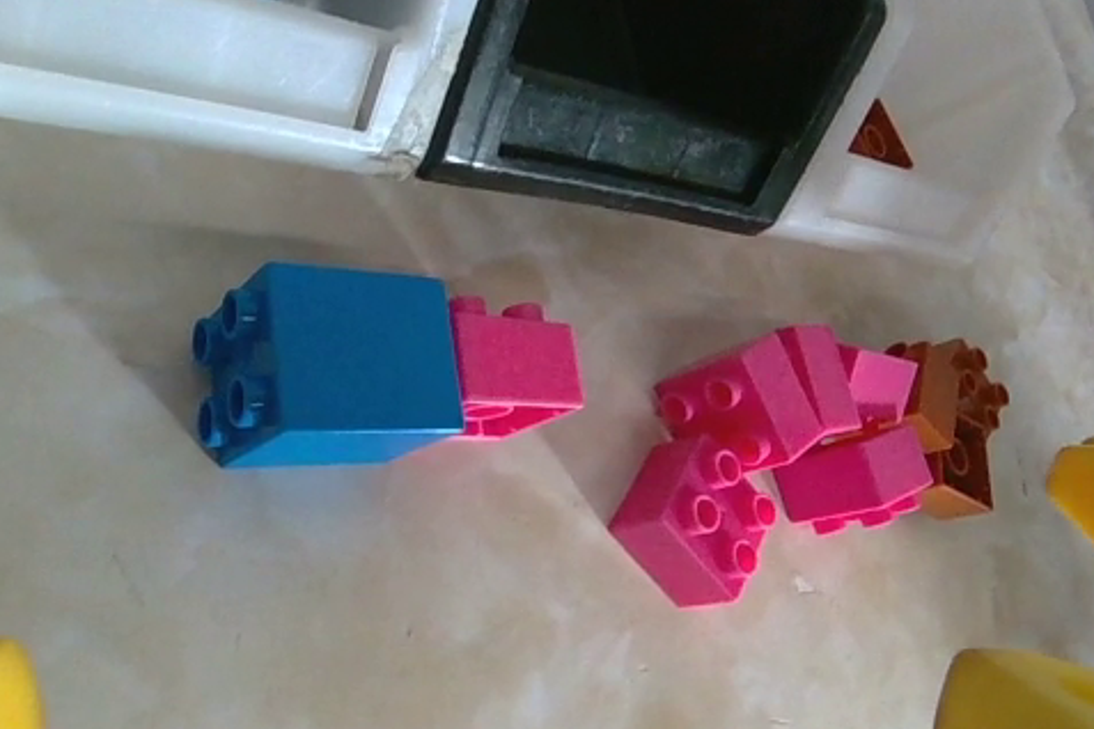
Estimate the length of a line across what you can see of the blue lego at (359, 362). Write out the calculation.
Physical size ~ 4.8 cm
Opposite edges: (207, 367), (455, 360)
Apparent size = sqrt((455 - 207)**2 + (367 - 360)**2) = 248 px
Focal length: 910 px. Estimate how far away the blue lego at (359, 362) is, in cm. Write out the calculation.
Depth = focal length * physical size / apparent size = 910 * 4.8 / 248 = 17.6 cm
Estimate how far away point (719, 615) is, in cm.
24.5
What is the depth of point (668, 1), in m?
0.283
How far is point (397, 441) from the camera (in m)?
0.173
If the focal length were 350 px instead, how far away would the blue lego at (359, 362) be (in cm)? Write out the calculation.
Depth = focal length * physical size / apparent size = 350 * 4.8 / 248 = 6.8 cm
